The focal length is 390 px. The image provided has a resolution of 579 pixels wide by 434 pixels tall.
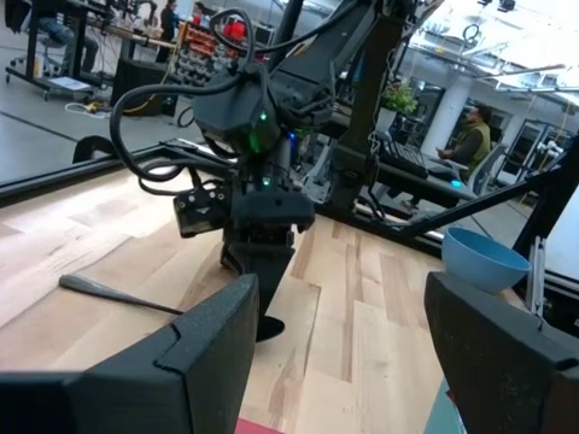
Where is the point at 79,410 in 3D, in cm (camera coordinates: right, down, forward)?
(-2.0, 1.8, 3.7)

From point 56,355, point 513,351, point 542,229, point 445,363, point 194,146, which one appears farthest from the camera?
point 194,146

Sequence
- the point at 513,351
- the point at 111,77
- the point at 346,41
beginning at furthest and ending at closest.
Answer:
the point at 111,77
the point at 346,41
the point at 513,351

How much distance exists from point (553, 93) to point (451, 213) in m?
4.372

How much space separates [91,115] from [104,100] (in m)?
0.413

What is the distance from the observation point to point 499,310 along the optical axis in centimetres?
7.7

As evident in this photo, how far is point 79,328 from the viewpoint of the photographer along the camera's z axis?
0.315m

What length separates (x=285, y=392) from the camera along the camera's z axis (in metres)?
0.318

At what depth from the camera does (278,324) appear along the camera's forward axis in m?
0.361

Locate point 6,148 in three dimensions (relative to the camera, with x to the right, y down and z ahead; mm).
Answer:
(-1971, -476, 2806)

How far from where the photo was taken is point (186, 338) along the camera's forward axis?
0.069 m

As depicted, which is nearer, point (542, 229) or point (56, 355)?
point (56, 355)

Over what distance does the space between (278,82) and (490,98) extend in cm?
454.1

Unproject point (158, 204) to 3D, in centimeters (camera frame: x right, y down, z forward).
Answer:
(-18.7, -1.8, 56.9)

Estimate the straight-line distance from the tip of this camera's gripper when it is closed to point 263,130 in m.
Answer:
0.253

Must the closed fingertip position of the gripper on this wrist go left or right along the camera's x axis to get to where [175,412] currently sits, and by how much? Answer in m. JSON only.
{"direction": "left", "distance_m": 0.032}

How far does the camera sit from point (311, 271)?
52.6 cm

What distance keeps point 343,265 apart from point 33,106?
4250 millimetres

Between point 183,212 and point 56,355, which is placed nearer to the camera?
point 56,355

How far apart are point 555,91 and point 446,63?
3.875 feet

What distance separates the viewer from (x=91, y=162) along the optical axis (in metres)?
0.601

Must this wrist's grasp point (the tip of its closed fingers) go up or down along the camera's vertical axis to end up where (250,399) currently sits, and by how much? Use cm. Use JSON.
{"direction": "down", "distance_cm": 12.1}

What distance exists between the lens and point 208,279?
43.5 cm

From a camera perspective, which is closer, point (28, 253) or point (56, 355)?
point (56, 355)

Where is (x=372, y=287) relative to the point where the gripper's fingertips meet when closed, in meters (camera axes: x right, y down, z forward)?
(0.100, 0.078, 0.431)

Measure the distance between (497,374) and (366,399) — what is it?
29.8cm

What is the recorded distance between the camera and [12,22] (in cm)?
456.8
